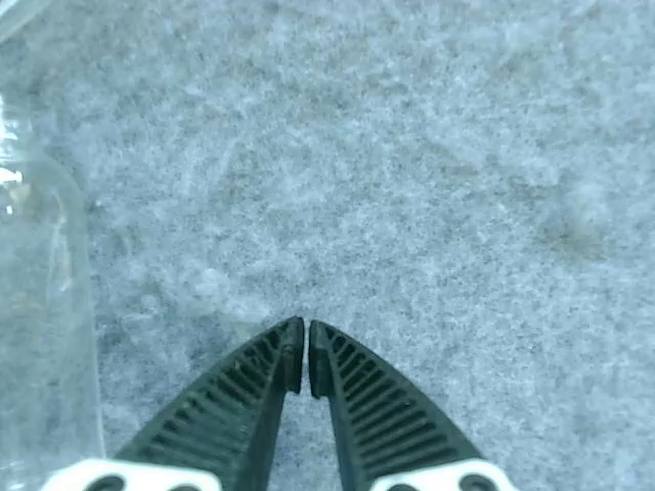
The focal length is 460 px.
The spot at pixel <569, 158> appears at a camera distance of 0.142 m.
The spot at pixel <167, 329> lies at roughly 0.142 m from the camera.
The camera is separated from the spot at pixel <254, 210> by 0.146 m.
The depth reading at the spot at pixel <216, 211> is 0.146 m.
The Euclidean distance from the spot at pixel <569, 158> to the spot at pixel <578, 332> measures 0.053 m.
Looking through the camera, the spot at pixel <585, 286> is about 0.136 m away.
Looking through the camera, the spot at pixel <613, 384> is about 0.132 m away.
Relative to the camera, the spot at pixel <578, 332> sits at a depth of 0.135 m.
